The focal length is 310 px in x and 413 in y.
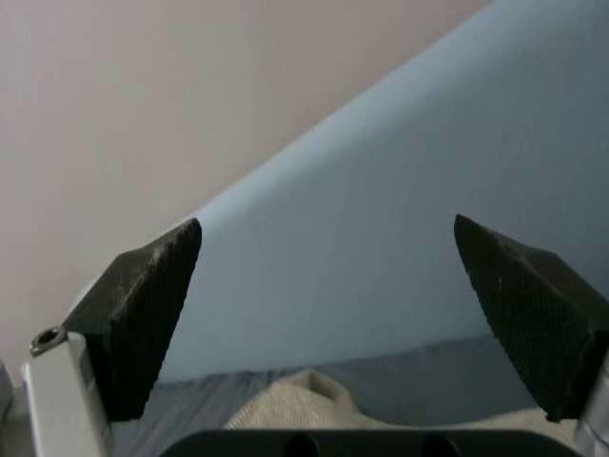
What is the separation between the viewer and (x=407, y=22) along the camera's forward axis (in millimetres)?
551

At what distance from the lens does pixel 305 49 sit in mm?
641
